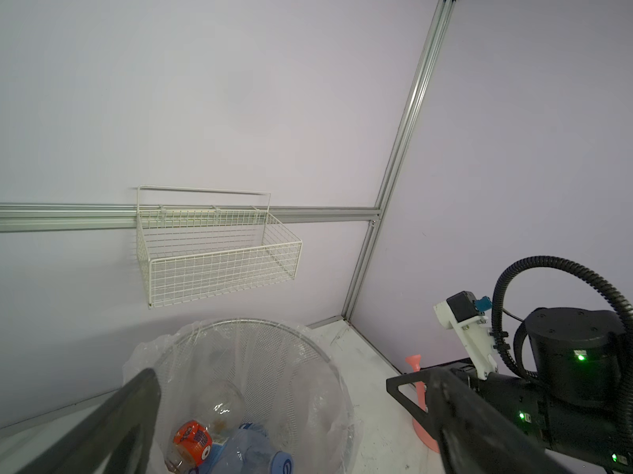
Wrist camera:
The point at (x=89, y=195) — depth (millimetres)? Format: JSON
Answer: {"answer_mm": 404}
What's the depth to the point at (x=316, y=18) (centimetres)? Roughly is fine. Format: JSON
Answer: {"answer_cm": 52}
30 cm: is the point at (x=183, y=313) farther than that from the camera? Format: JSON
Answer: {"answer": true}
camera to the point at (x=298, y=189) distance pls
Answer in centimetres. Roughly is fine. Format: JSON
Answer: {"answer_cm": 67}
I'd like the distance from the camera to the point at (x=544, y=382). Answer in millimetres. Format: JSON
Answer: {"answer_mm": 270}
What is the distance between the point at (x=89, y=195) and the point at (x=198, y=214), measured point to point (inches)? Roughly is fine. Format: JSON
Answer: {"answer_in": 7}
